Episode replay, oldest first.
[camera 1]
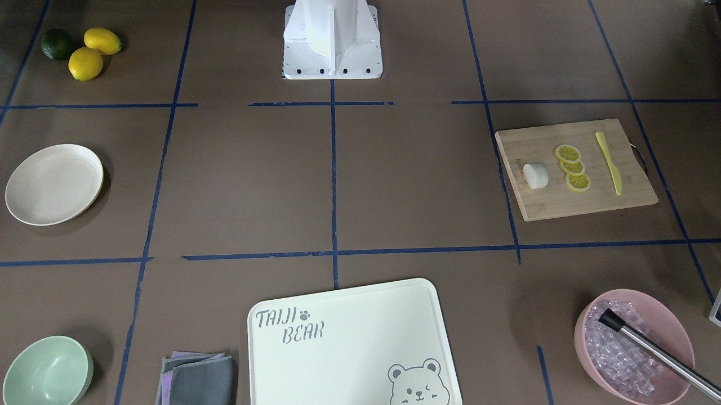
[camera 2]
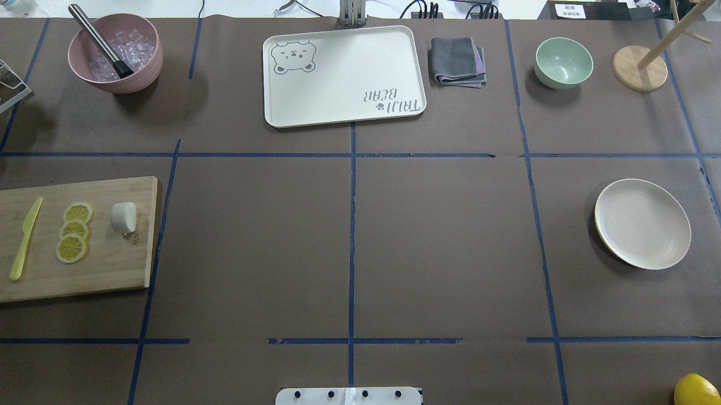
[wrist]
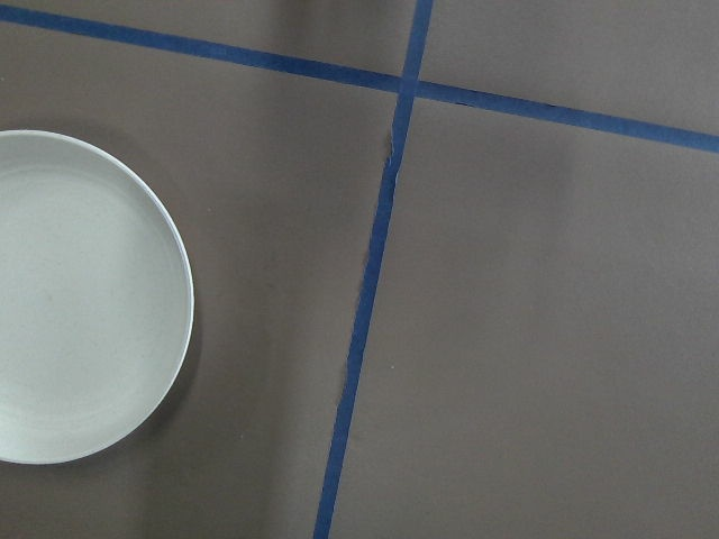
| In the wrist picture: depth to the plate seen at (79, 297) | 33.1 centimeters |
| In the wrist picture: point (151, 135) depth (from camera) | 32.6 centimeters |
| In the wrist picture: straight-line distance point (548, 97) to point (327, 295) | 18.2 centimeters |
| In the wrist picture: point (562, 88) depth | 31.5 centimeters |
